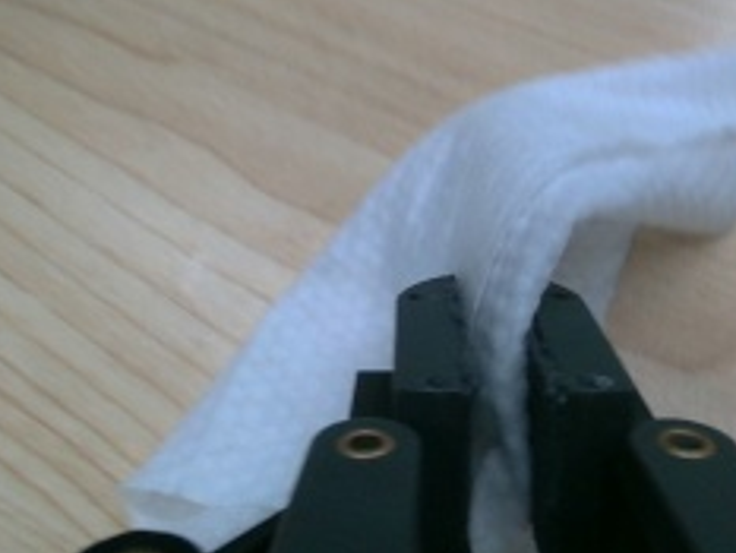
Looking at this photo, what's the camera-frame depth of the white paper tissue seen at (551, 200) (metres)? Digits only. 0.092
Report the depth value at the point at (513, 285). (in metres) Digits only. 0.089
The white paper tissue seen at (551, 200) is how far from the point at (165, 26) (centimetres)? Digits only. 11.2
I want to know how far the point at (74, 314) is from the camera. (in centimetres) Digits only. 13.0
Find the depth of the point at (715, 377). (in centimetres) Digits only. 11.3
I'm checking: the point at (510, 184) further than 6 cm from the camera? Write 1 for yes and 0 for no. 1
